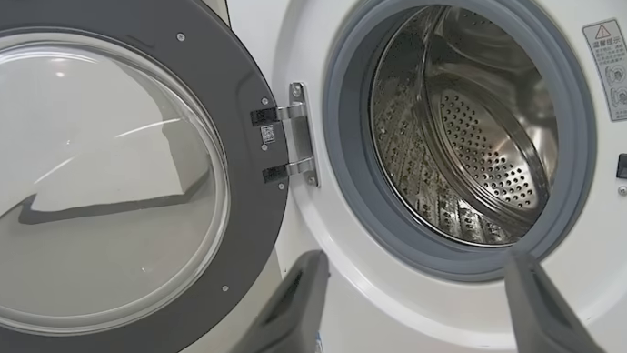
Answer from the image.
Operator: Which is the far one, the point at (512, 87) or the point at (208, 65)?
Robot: The point at (512, 87)
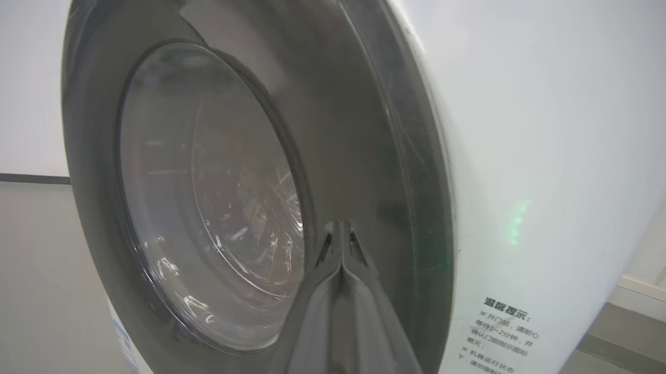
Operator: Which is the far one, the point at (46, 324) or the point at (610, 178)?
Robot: The point at (46, 324)
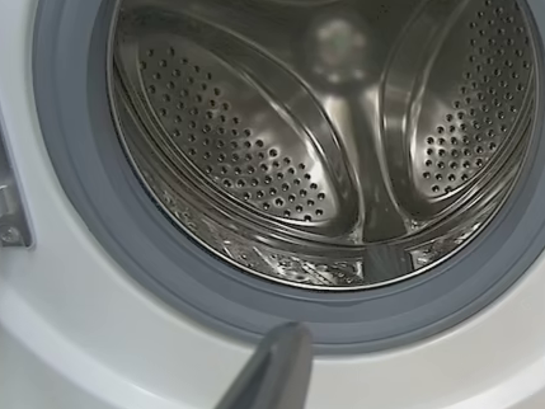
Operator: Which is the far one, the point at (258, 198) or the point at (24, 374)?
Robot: The point at (258, 198)
